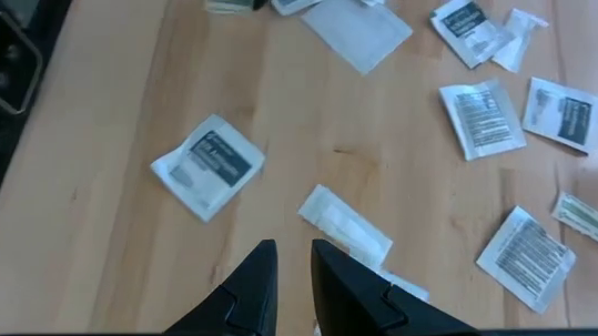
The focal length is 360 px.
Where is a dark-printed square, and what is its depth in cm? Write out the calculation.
Position in the image: (216, 155)
Opposite edges: (199, 141), (240, 178)
Span in pixels = sqrt((240 - 199)^2 + (178 - 141)^2) = 55 px
Actual span: about 3.6 cm
Depth = focal length * actual span / span in pixels = 360 * 3.6 / 55 = 23.6 cm
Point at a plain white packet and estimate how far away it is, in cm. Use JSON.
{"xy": [362, 29], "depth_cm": 27.2}
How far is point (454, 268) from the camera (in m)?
0.230
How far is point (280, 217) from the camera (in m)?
0.226
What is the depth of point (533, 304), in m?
0.229
